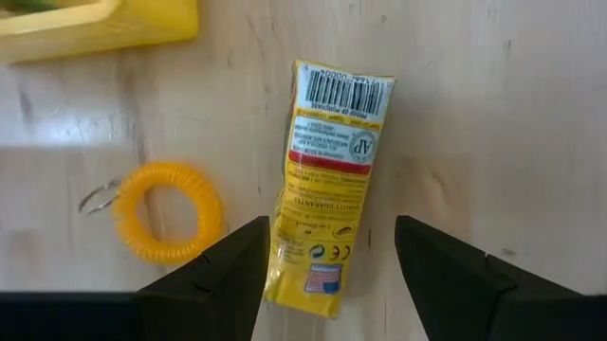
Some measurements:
Operator: where's the yellow packet relative to the fingertips? xyz in cm, axes x right, y down, z forward
Robot: [0.1, -4.3, -1.1]
